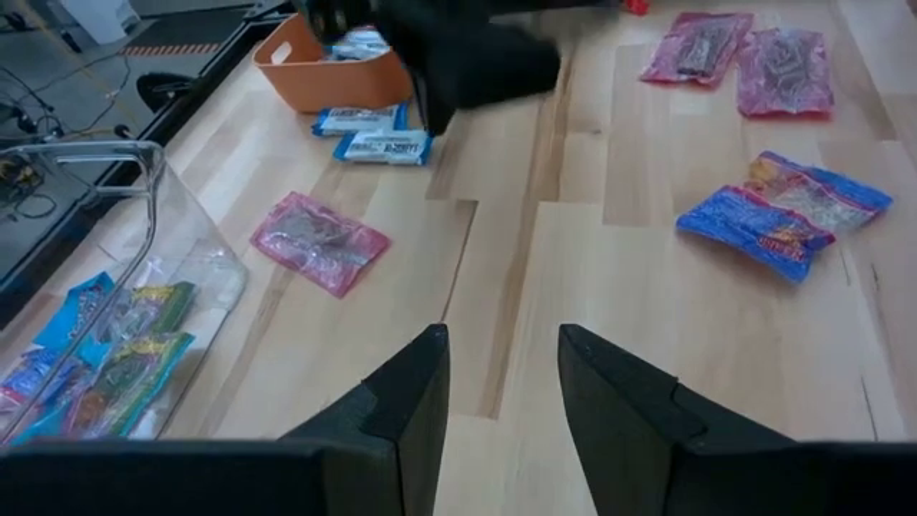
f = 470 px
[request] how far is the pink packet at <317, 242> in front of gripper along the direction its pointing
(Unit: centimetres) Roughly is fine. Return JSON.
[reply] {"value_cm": 23}
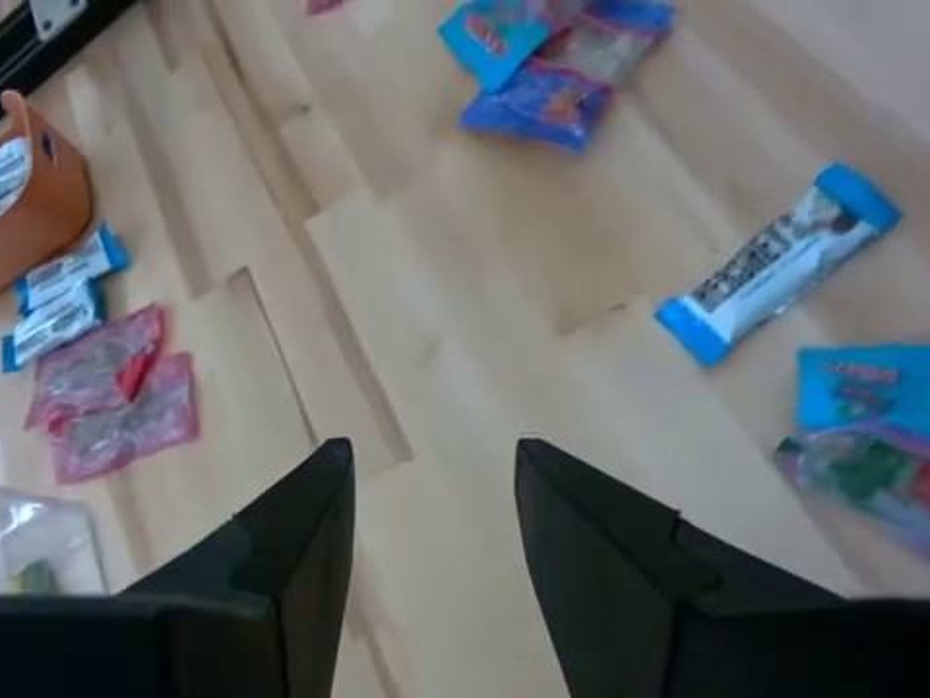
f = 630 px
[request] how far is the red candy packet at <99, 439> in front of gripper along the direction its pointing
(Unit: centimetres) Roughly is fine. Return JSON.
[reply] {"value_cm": 25}
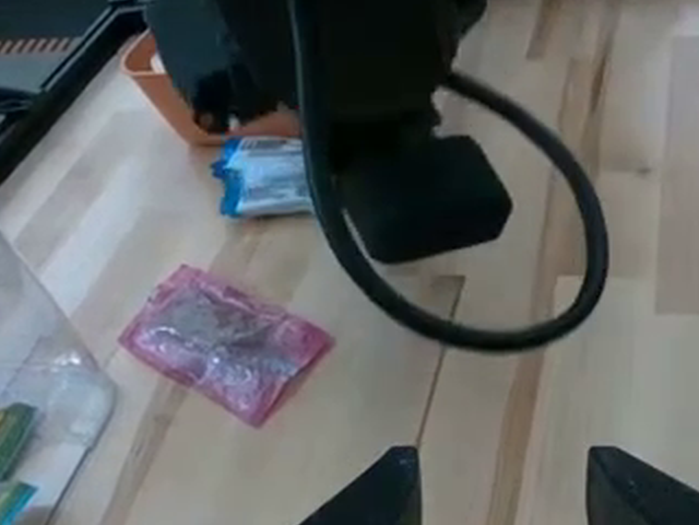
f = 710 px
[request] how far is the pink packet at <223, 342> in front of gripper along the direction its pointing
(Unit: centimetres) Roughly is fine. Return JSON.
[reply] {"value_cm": 23}
